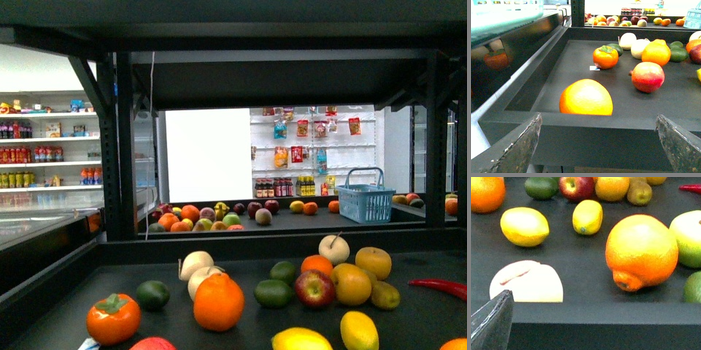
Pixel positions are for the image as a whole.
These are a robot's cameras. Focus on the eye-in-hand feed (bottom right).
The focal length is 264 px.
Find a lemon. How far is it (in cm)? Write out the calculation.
Location: (524, 226)
Edges: (500, 227), (549, 227)
Span in pixels = 549 − 500 = 49 px
Physical span ≈ 8.0 cm
Depth = focal length × physical span / span in pixels = 264 × 8.0 / 49 = 43.1 cm
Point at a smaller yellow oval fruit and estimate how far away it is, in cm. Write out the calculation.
Location: (588, 217)
Edges: (572, 217), (602, 217)
Span in pixels = 602 − 572 = 30 px
Physical span ≈ 5.6 cm
Depth = focal length × physical span / span in pixels = 264 × 5.6 / 30 = 49.3 cm
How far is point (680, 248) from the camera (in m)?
0.370
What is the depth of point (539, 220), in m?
0.438
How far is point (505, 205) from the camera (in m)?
0.596
